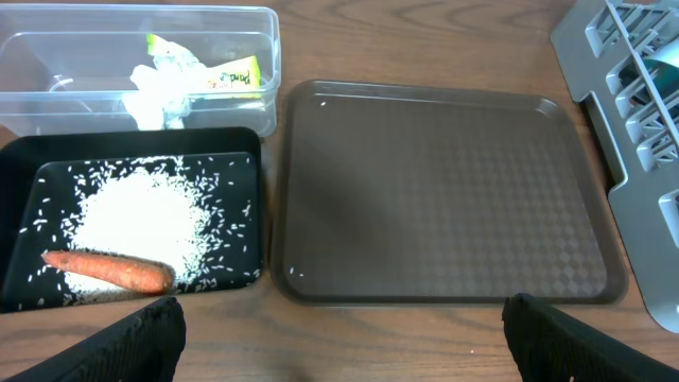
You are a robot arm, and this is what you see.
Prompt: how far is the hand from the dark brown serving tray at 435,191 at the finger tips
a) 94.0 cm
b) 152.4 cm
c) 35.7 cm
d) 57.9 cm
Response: c

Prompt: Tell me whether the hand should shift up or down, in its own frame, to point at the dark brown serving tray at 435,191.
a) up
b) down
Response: b

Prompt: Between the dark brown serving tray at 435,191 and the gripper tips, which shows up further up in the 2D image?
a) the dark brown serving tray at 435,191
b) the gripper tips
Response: a

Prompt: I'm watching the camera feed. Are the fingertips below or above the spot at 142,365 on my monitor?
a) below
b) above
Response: b

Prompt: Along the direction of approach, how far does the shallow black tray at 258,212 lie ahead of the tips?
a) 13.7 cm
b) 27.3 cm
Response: b

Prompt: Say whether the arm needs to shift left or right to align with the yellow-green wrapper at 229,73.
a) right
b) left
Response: b

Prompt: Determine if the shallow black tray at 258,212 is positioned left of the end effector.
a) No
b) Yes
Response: b

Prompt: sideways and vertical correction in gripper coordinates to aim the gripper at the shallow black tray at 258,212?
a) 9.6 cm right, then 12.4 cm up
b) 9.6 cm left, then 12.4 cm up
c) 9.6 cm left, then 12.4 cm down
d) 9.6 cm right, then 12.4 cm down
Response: c

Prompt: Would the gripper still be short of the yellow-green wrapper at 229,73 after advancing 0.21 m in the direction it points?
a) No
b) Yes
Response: b

